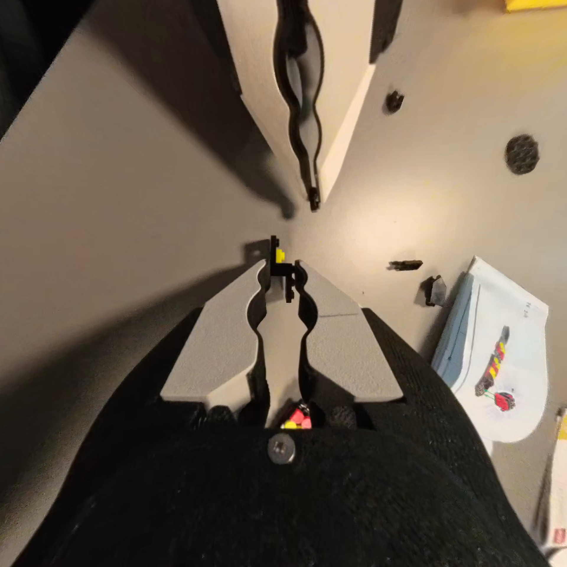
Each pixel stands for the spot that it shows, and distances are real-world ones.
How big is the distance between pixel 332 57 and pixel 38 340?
201 mm

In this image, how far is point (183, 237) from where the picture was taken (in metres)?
0.145

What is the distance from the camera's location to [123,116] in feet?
0.438

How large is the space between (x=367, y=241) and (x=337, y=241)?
0.024 m

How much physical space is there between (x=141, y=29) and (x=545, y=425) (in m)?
0.448

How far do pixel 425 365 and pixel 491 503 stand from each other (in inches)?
1.25

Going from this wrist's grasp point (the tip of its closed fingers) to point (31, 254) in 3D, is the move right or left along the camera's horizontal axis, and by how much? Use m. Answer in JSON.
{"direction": "left", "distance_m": 0.134}

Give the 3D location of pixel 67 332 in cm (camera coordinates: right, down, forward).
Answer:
(-12.1, 2.8, 13.3)

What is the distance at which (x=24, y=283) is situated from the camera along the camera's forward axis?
0.417 ft

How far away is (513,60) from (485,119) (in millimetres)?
57

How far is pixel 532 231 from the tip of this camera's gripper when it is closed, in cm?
23.3

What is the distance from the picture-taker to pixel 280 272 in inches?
5.54

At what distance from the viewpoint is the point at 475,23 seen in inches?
7.30

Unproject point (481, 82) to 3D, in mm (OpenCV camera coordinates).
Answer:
(158, -161, 190)

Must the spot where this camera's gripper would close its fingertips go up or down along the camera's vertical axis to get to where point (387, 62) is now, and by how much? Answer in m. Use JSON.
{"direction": "up", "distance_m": 0.144}

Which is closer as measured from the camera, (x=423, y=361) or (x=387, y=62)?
(x=423, y=361)

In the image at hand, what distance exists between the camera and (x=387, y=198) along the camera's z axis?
0.177m

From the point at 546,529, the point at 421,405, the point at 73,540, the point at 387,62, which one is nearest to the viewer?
the point at 73,540

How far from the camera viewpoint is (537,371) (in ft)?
0.654

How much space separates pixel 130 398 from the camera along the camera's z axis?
0.064 m

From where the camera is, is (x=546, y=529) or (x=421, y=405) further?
(x=546, y=529)

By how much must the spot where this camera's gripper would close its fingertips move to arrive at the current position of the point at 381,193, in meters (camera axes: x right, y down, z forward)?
(0.073, -0.053, 0.022)

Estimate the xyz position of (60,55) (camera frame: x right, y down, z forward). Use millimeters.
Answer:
(-117, -120, 125)

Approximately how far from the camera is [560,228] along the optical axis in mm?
221

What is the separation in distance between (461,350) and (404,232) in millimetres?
98

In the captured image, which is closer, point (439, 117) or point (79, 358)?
point (79, 358)

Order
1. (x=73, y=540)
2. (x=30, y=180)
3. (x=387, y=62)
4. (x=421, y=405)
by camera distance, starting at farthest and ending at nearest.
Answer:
(x=387, y=62), (x=30, y=180), (x=421, y=405), (x=73, y=540)
